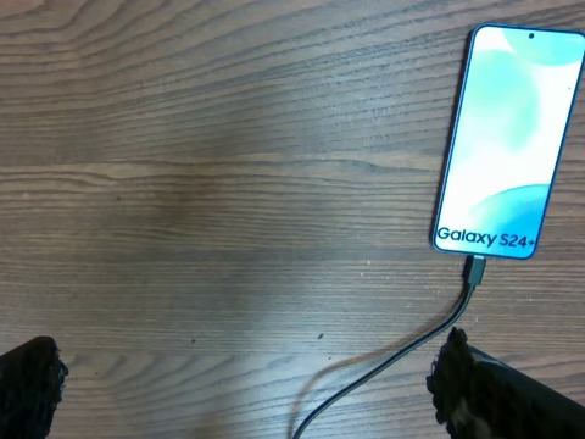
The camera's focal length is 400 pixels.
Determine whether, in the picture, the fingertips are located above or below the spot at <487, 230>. Below.
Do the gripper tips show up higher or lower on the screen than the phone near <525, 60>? Lower.
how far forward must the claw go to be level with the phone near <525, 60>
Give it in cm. 21.4 cm.
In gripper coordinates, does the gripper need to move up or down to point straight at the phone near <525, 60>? Up.
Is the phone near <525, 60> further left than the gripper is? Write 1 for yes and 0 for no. 0
